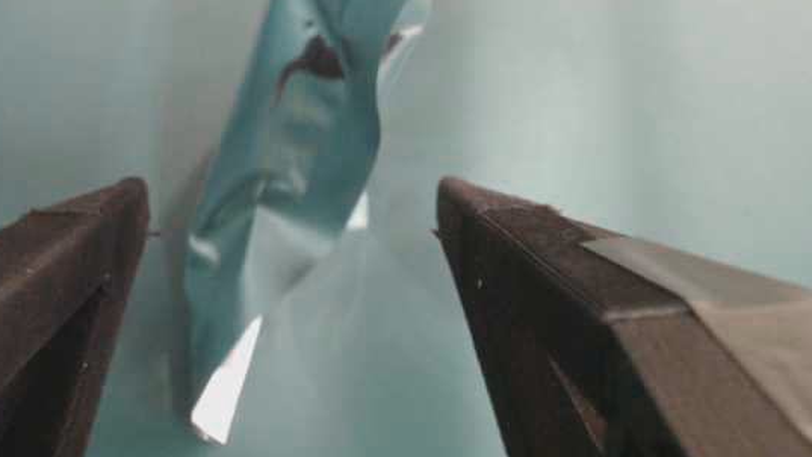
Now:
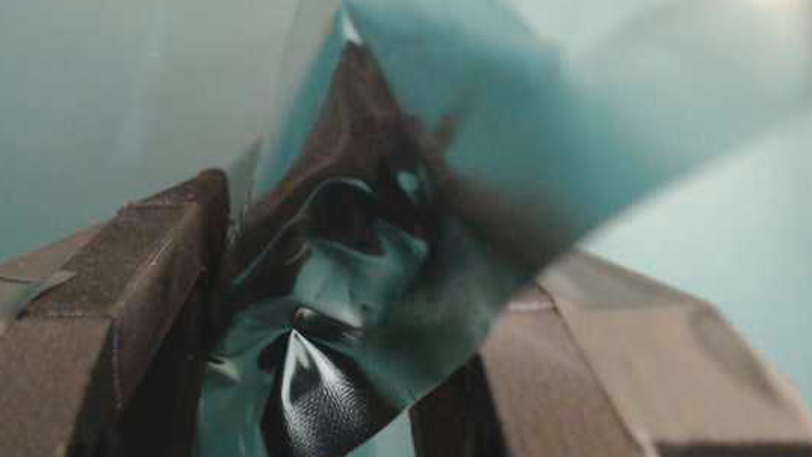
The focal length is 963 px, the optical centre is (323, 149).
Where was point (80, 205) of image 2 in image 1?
[100, 163]
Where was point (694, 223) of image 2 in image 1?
[566, 172]
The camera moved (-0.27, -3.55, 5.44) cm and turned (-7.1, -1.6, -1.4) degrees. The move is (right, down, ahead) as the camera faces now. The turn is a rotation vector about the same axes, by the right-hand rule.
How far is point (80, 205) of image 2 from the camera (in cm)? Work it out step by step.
In image 1: (100, 163)
Lens distortion: small
With the camera's turn undone = (100, 163) rotated by (7.1, 1.6, 1.4) degrees = (128, 38)
Parallax in y = 38 − 205 = -167 px
Pixels from centre = 38 − 149 = -111 px
Depth = (focal length × move down − pixels from centre × move ahead) / parallax = (963 × (-3.55) − (-111) × 5.44) / (-167) = (-3418.65 − (-603.84)) / (-167) = -2814.81 / (-167) = 16.9 cm
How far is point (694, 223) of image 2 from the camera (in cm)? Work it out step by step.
In image 1: (566, 172)
Lens distortion: small
With the camera's turn undone = (566, 172) rotated by (7.1, 1.6, 1.4) degrees = (597, 58)
Parallax in y = 58 − 223 = -165 px
Pixels from centre = 58 − 149 = -91 px
Depth = (focal length × move down − pixels from centre × move ahead) / parallax = (963 × (-3.55) − (-91) × 5.44) / (-165) = (-3418.65 − (-495.04)) / (-165) = -2923.61 / (-165) = 17.7 cm
